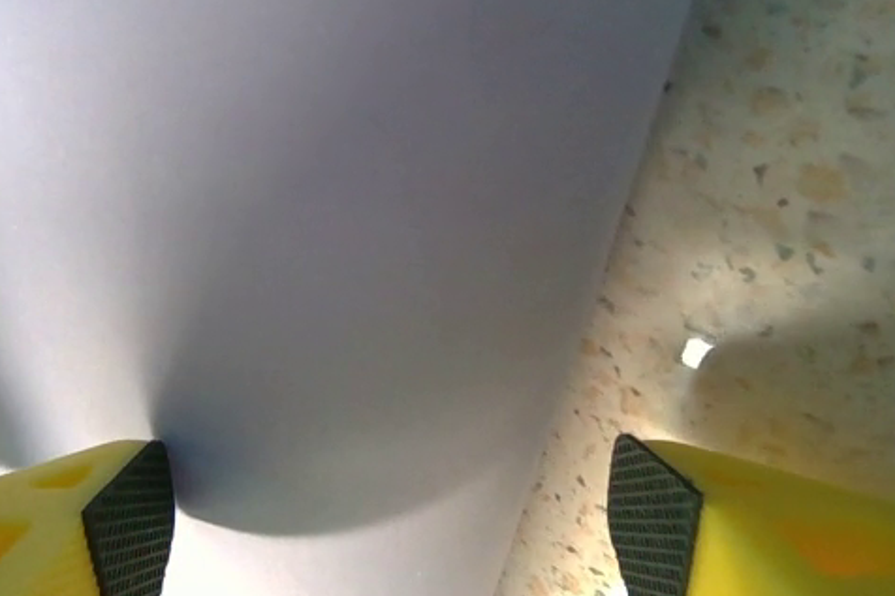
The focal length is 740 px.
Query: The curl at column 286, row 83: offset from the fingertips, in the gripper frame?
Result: Go 1.1 cm left, 4.9 cm up and 0.6 cm forward.
